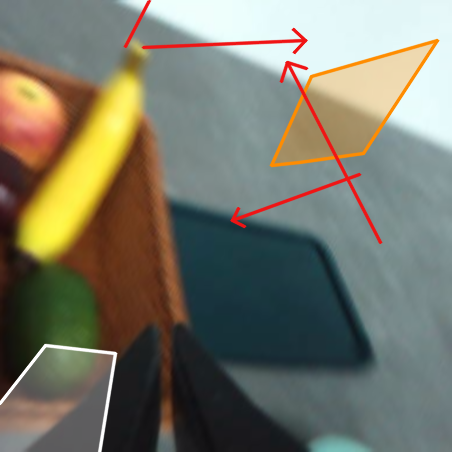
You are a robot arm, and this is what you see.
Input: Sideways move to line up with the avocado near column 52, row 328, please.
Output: 6.5 cm to the left.
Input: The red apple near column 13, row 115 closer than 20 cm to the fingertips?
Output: No.
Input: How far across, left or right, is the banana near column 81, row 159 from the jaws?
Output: 6.4 cm to the left.
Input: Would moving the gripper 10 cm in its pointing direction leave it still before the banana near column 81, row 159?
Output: Yes.
